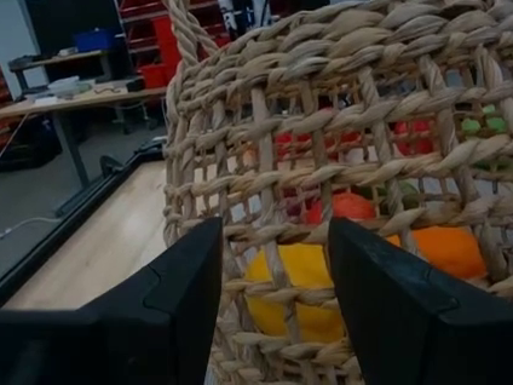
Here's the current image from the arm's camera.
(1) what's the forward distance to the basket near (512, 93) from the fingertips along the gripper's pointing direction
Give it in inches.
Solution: 1.3 in
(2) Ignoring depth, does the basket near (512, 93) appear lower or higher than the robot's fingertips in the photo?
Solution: higher
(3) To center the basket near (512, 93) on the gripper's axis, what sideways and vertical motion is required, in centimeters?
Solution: right: 7.7 cm / up: 3.5 cm
